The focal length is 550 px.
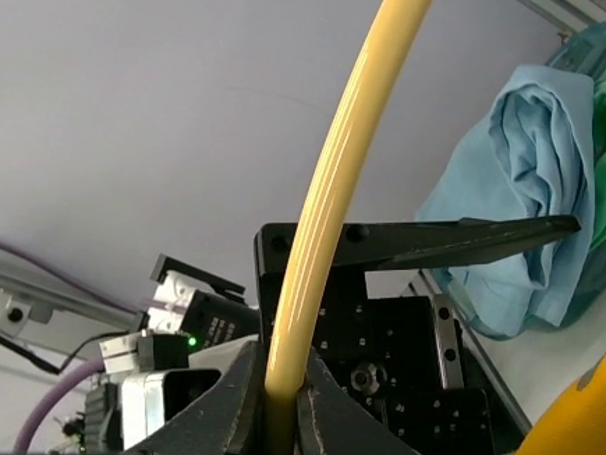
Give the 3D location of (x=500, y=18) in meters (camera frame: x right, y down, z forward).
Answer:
(0.264, -0.278, 0.757)

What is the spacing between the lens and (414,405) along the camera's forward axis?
0.237 m

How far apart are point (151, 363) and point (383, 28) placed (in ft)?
0.565

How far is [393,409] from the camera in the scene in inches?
9.26

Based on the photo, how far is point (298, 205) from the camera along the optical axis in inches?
33.38

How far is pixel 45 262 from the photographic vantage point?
84.0 cm

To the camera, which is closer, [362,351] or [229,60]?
[362,351]

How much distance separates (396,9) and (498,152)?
49.1cm

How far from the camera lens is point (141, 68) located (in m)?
0.736

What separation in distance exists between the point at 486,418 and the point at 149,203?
66.7 centimetres

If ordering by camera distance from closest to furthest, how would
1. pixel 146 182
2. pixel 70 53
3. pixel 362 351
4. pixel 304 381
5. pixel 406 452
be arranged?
pixel 406 452
pixel 304 381
pixel 362 351
pixel 70 53
pixel 146 182

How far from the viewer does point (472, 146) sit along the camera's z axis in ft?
2.105

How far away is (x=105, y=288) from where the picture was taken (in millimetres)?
873

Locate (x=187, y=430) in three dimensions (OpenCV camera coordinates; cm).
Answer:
(-1.8, 3.2, 8.3)

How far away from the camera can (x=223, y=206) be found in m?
0.836

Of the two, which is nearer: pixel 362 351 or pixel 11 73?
pixel 362 351

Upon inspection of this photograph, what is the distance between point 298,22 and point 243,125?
0.155m

